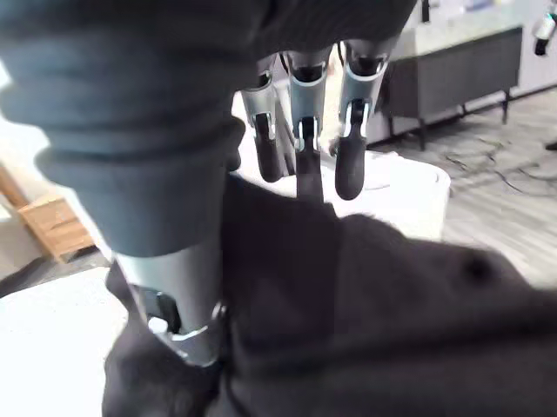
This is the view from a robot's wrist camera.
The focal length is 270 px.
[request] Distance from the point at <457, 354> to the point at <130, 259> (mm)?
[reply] 92
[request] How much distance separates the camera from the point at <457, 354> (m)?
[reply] 0.079
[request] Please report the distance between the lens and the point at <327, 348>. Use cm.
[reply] 7.9
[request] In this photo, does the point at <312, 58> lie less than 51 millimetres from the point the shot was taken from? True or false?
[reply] false
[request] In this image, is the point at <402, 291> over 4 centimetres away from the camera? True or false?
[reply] true
